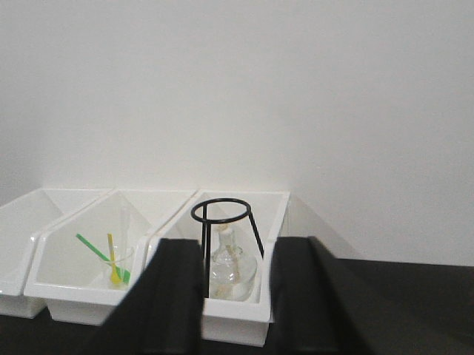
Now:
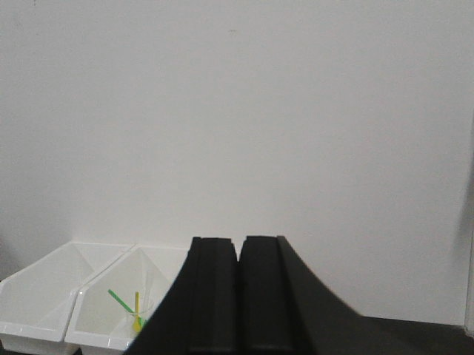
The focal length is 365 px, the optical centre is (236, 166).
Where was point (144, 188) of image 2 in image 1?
[119, 120]
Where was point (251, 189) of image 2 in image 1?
[246, 114]
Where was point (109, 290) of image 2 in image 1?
[77, 235]
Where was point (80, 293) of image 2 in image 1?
[42, 238]
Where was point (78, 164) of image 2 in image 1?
[39, 95]
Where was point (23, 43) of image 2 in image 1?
out of view
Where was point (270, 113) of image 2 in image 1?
[267, 14]
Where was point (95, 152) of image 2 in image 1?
[57, 79]
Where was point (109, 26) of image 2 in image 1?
out of view
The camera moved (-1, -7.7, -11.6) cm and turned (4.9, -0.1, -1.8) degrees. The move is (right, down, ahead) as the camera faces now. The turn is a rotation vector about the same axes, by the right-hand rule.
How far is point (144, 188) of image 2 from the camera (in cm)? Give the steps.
Same point in image 1: (119, 120)
Lens distortion: small
Without the rotation = (119, 120) rotated by (-4.9, 0.1, 1.8) degrees = (122, 148)
Parallax in y = 148 − 188 = -40 px
Pixels from centre = 148 − 166 = -18 px
Depth = (focal length × move down − pixels from centre × move ahead) ÷ parallax = (365 × (-7.7) − (-18) × (-11.6)) ÷ (-40) = (-2810.5 − 208.8) ÷ (-40) = -3019.3 ÷ (-40) = 75.5 cm
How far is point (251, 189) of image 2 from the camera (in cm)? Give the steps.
Same point in image 1: (246, 114)
Lens distortion: small
Without the rotation = (246, 114) rotated by (-4.9, 0.1, 1.8) degrees = (248, 146)
Parallax in y = 146 − 189 = -43 px
Pixels from centre = 146 − 166 = -20 px
Depth = (focal length × move down − pixels from centre × move ahead) ÷ parallax = (365 × (-7.7) − (-20) × (-11.6)) ÷ (-43) = (-2810.5 − 232) ÷ (-43) = -3042.5 ÷ (-43) = 70.8 cm
